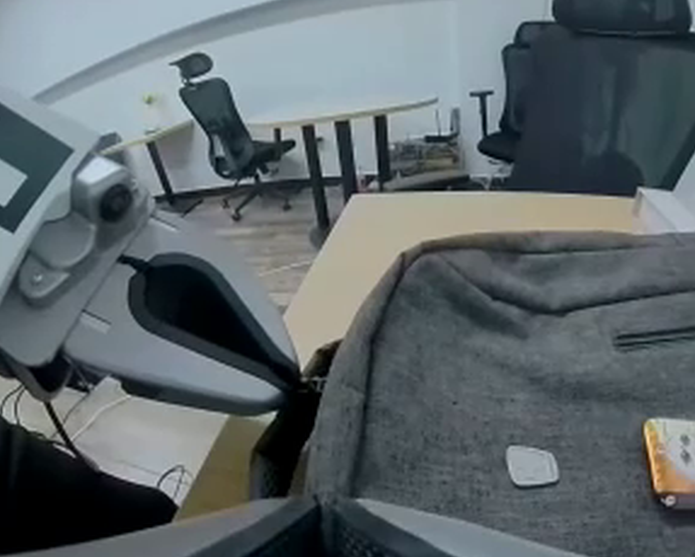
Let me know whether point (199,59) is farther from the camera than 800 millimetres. Yes
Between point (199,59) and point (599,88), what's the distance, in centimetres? 207.2 centimetres
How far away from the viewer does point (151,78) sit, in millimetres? 2512 millimetres
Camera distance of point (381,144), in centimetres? 196.0 centimetres
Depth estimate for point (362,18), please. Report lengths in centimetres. 218.2 centimetres
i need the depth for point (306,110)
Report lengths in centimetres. 163.2 centimetres
